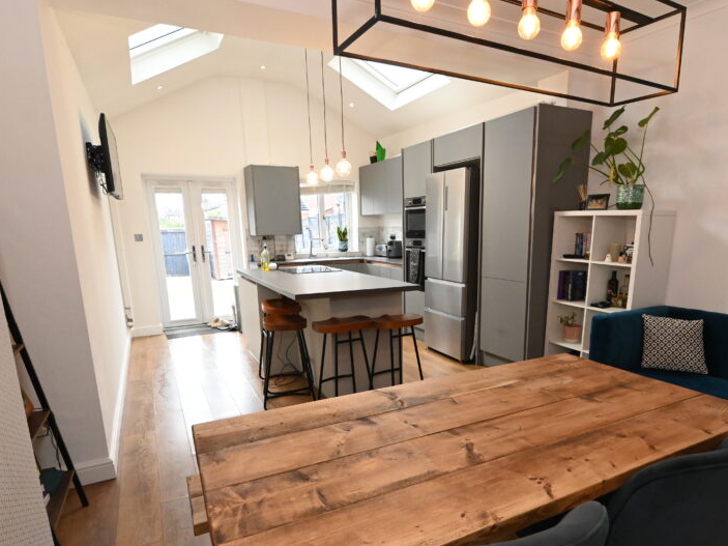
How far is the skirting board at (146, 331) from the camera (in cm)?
574.3
